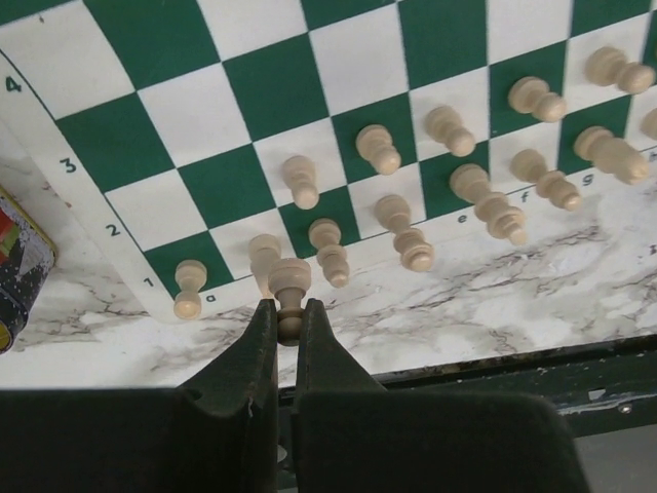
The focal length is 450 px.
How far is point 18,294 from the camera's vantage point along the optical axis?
18.2 centimetres

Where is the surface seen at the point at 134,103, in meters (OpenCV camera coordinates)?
(-0.080, -0.059, 0.182)

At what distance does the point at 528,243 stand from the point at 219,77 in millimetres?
203

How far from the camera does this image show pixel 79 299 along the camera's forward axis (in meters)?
0.24

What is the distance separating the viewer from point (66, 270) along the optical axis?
0.23 meters

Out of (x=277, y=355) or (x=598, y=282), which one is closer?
(x=277, y=355)

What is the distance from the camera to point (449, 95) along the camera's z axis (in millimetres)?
205

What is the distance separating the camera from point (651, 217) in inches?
11.02

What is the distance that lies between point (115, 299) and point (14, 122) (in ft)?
0.34

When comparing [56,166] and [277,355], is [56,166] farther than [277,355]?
Yes

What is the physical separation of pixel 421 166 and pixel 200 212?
0.11m

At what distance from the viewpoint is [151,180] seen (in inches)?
8.00

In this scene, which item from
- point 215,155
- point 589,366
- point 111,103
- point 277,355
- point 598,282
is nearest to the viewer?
point 277,355

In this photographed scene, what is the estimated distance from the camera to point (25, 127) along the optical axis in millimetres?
179

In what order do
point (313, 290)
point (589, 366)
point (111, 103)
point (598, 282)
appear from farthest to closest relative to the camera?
point (589, 366)
point (598, 282)
point (313, 290)
point (111, 103)

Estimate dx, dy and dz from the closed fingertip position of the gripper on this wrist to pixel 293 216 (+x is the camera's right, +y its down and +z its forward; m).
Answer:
(-0.007, -0.036, 0.081)

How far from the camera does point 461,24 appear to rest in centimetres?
18.7

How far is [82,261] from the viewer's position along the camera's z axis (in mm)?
225

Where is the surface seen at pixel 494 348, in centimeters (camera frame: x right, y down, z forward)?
(12.4, 7.7, 33.5)

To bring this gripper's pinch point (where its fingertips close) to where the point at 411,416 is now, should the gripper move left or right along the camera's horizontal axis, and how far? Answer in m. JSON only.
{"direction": "right", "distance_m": 0.018}

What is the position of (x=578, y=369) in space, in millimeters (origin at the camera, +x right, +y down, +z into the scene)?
(210, 103, 377)

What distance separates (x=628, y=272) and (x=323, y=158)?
23.8 centimetres

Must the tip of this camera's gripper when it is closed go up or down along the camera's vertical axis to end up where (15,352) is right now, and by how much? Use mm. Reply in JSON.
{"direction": "down", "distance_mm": 42}

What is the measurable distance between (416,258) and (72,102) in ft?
0.52

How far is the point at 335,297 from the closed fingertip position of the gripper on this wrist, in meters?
0.12

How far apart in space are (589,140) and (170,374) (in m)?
0.28

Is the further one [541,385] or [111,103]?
[541,385]
